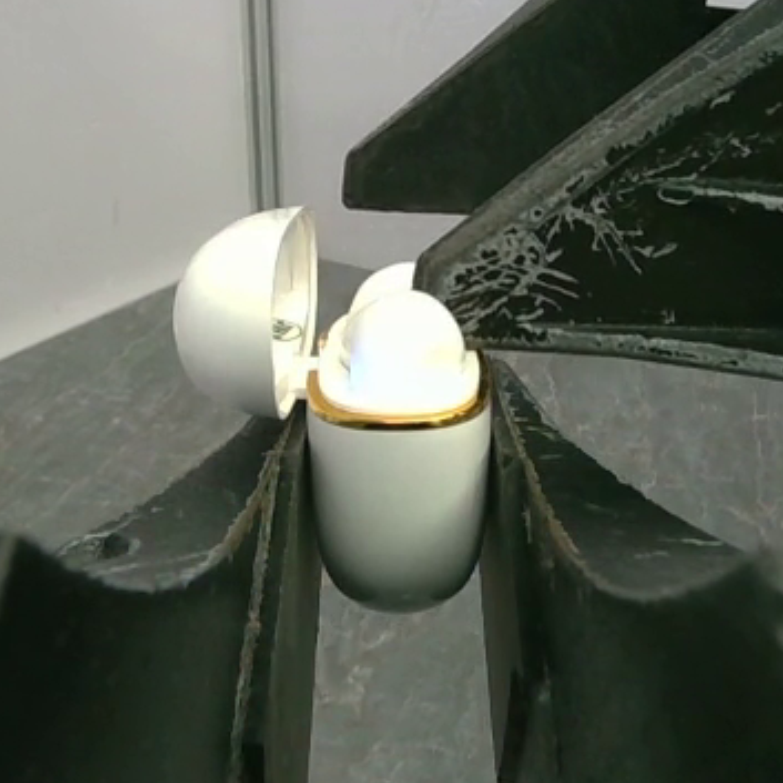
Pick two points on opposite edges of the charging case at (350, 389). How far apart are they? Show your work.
True span ≈ 5.5 cm
Endpoints: (234, 225), (474, 563)
Span in pixels = √((474 − 234)² + (563 − 225)²) = 415 px
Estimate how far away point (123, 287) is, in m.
0.90
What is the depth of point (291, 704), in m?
0.09
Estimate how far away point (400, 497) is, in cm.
10.0
